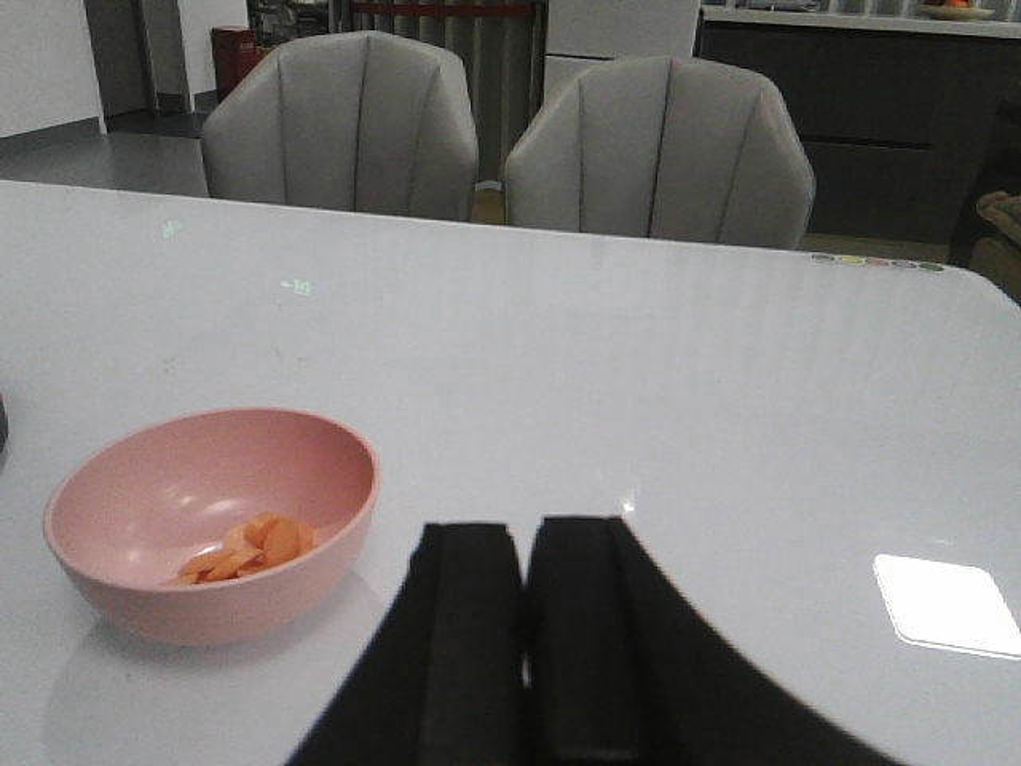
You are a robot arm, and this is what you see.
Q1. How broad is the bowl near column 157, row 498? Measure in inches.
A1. Best guess: 4.9 inches.

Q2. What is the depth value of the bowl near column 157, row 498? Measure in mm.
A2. Estimated at 372 millimetres.

